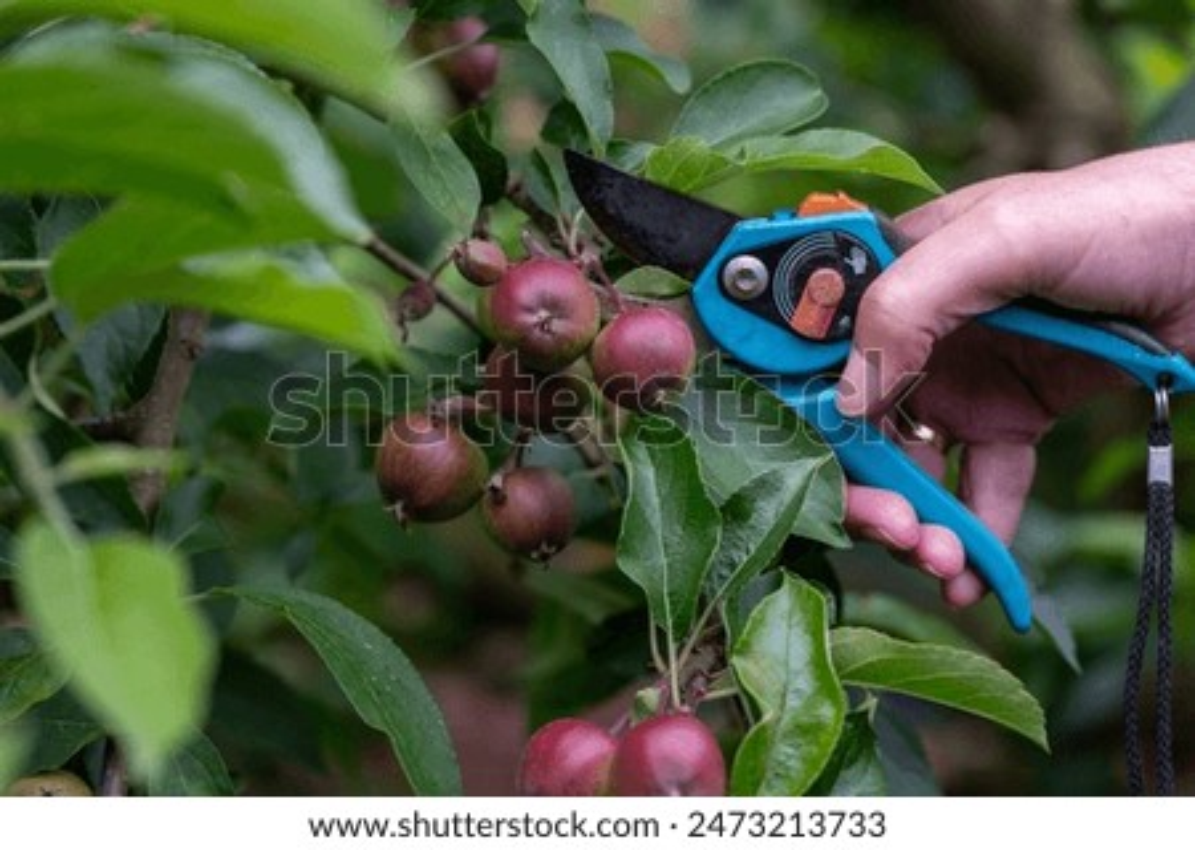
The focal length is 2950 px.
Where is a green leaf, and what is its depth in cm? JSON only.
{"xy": [240, 293], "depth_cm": 68.4}
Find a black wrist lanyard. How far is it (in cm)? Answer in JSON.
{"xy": [1156, 612], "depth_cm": 99.5}
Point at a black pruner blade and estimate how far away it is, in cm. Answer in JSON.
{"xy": [649, 216], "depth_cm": 91.3}
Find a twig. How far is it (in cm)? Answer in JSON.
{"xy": [165, 399], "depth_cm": 95.2}
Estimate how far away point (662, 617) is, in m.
0.860
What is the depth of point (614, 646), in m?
1.033
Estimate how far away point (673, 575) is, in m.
0.859
